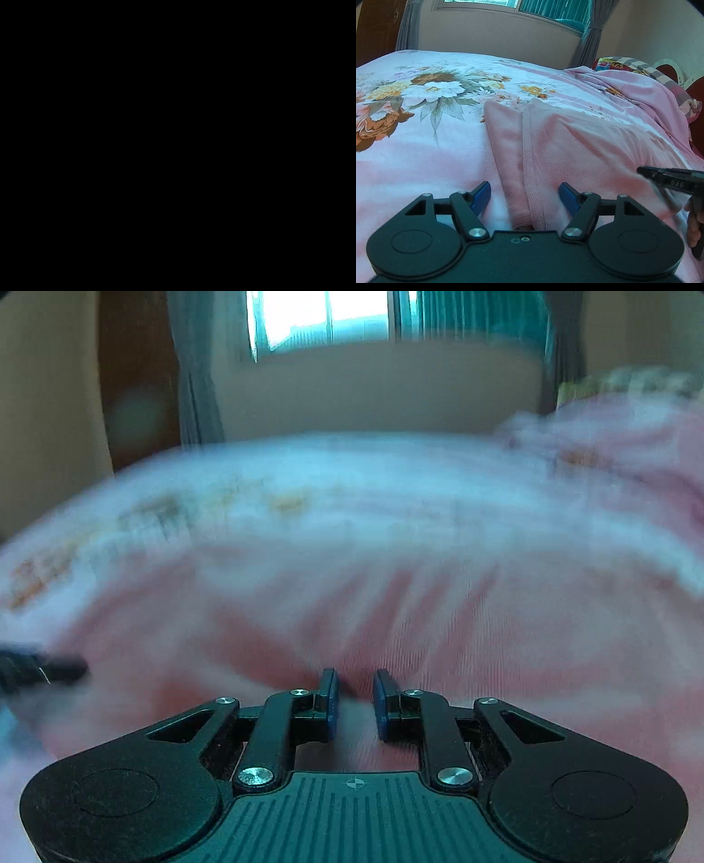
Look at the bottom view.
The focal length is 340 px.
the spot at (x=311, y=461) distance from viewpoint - 63 cm
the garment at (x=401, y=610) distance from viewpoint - 18 cm
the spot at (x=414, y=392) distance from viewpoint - 130 cm
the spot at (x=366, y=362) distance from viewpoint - 129 cm
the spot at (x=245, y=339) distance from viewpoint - 133 cm
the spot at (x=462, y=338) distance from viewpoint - 114 cm
